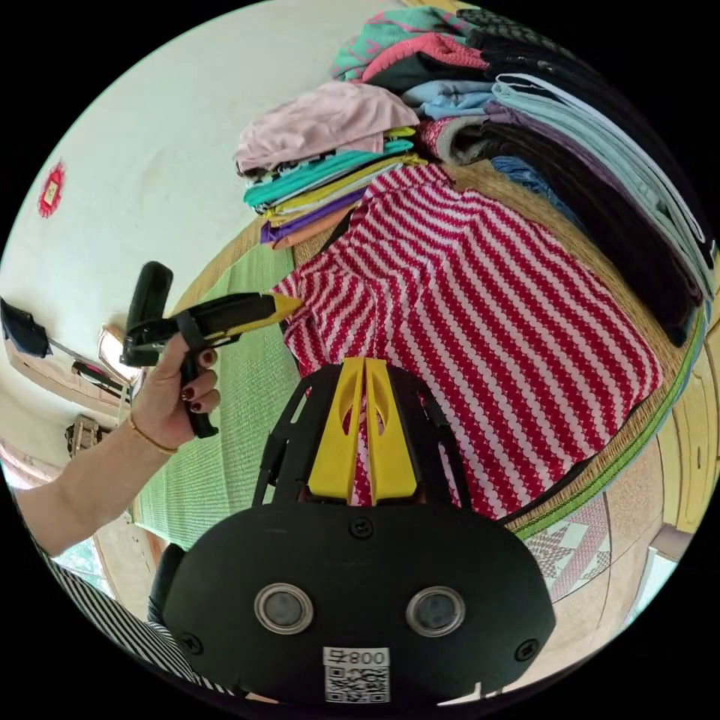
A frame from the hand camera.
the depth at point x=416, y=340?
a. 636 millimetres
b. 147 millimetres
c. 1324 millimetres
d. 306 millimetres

b

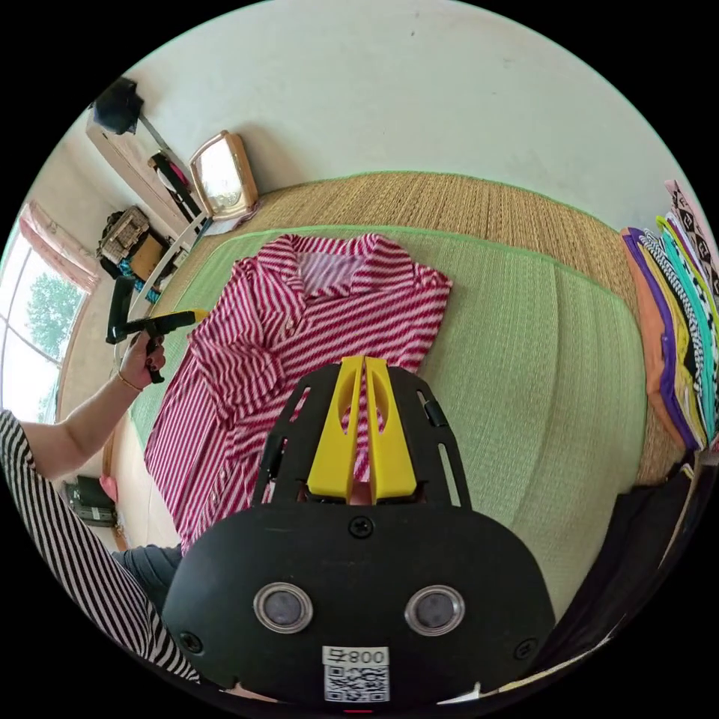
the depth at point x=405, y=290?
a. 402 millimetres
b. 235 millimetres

b

